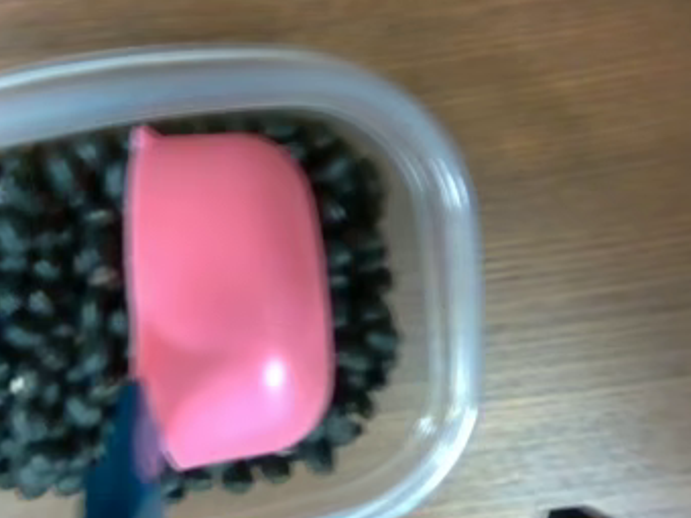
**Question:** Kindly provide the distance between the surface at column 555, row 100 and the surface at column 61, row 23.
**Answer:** The surface at column 555, row 100 and the surface at column 61, row 23 sit about 15.2 centimetres from each other.

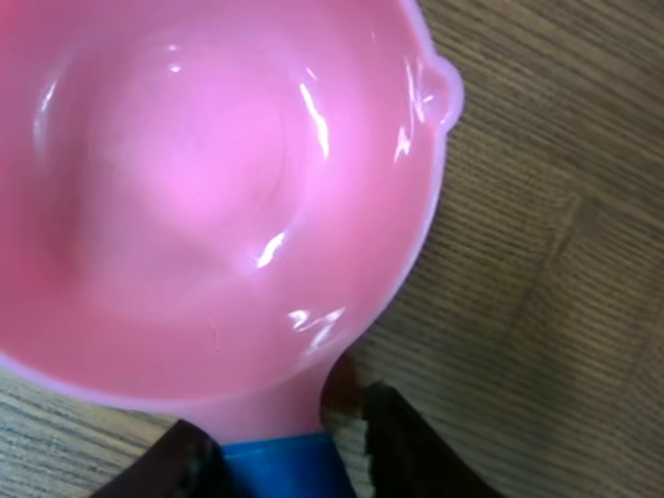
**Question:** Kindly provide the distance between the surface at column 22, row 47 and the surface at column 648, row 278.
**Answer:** The surface at column 22, row 47 and the surface at column 648, row 278 sit about 14.9 centimetres from each other.

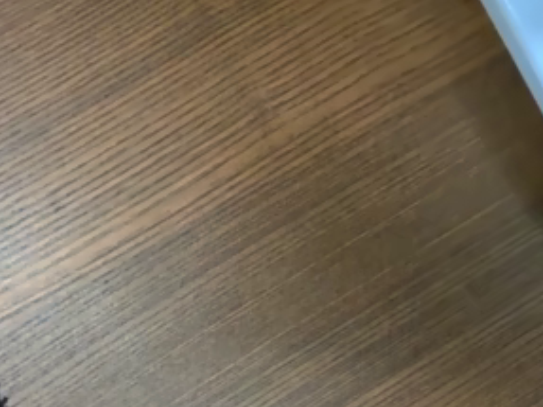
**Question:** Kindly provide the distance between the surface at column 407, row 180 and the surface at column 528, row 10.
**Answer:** The surface at column 407, row 180 and the surface at column 528, row 10 sit about 6.6 centimetres from each other.

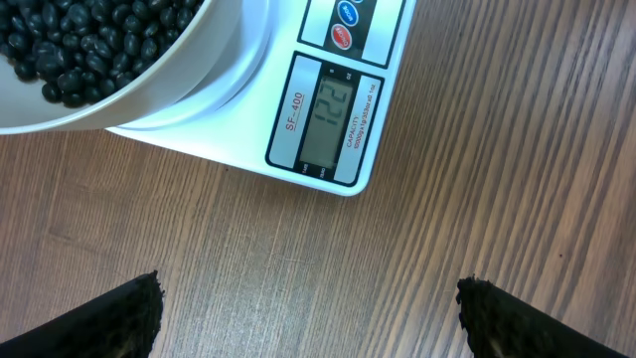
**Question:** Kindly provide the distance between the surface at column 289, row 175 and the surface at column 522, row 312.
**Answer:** The surface at column 289, row 175 and the surface at column 522, row 312 sit about 13.5 centimetres from each other.

